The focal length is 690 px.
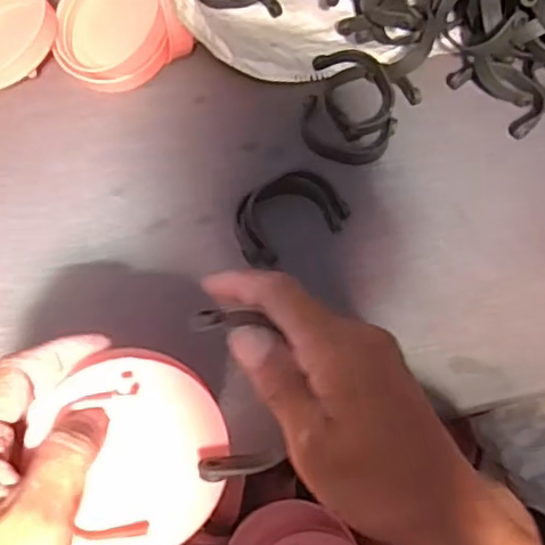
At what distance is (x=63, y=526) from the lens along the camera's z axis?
0.874ft

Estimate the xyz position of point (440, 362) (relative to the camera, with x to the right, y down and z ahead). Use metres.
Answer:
(0.112, 0.059, 0.464)

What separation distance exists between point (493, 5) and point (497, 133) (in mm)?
106

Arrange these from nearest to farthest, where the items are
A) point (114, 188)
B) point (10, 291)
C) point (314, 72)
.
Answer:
point (10, 291), point (114, 188), point (314, 72)

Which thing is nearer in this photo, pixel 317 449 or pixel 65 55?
pixel 317 449

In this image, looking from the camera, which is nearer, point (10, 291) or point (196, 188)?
point (10, 291)

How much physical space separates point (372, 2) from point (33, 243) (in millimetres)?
362

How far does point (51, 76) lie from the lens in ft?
1.841

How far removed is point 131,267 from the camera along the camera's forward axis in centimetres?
48.0

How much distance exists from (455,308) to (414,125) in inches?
6.41

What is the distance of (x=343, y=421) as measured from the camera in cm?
27.8

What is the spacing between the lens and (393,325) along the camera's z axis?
0.476 metres

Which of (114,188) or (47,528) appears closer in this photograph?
(47,528)

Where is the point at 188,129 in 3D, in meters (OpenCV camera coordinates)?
(-0.068, -0.116, 0.553)

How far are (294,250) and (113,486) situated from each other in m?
0.225

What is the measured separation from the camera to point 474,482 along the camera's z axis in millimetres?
293

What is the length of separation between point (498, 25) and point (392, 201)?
176 millimetres

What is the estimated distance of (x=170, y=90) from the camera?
1.875 ft

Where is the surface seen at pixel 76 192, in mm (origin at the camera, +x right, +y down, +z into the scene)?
(-147, -61, 514)

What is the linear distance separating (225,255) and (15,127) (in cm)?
21.2

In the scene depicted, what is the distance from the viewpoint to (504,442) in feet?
1.733

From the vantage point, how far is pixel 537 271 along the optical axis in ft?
1.662

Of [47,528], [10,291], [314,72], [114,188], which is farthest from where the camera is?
[314,72]
